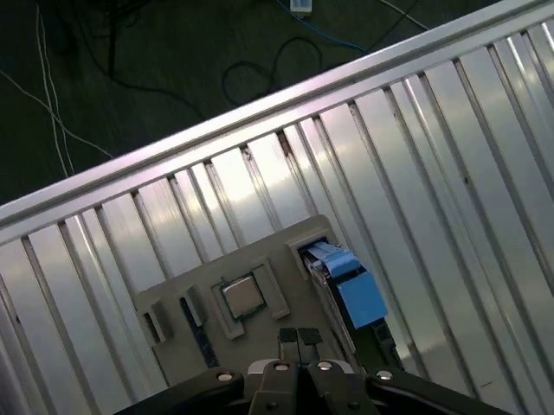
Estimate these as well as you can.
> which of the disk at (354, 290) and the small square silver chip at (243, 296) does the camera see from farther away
the small square silver chip
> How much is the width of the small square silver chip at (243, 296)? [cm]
3.3 cm
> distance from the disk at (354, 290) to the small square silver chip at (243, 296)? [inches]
6.4 in
